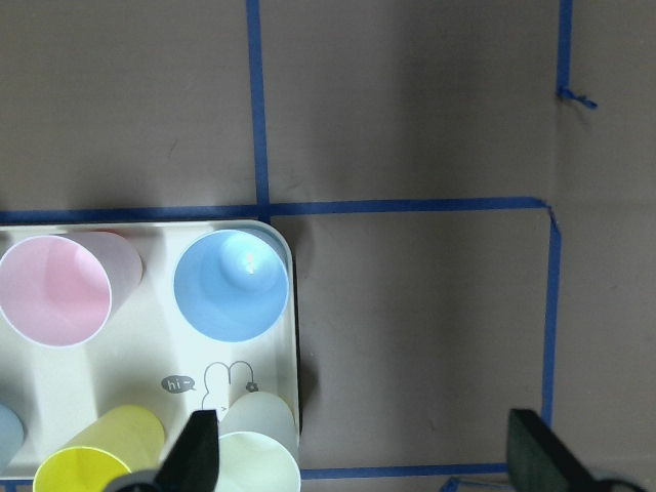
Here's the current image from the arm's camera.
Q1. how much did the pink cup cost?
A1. Can't tell from the photo.

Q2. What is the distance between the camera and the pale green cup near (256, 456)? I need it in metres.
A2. 0.414 m.

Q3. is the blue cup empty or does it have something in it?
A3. The blue cup looks empty.

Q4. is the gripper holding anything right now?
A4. No, the jaws are open with nothing held between them.

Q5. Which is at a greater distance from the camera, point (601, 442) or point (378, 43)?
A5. Point (601, 442).

